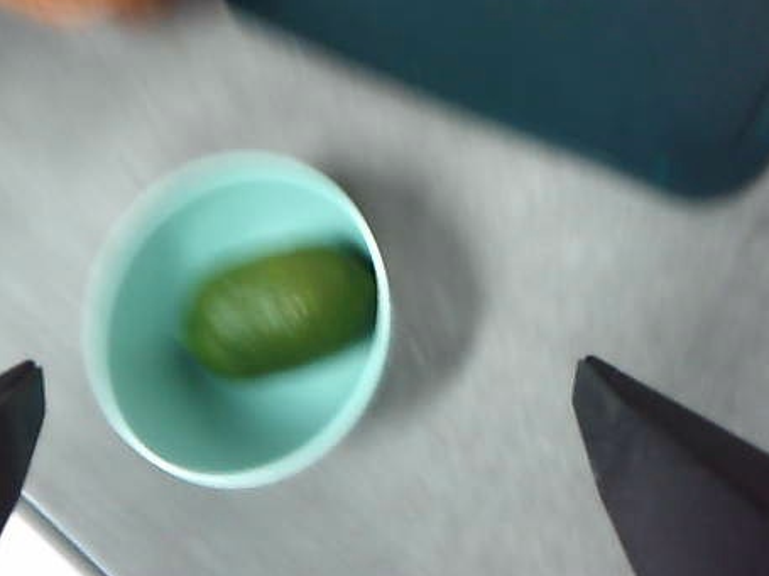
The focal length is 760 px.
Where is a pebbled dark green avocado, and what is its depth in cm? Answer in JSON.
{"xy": [271, 313], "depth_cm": 27.5}
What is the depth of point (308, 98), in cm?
35.2
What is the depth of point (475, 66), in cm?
32.5
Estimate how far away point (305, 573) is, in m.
0.292
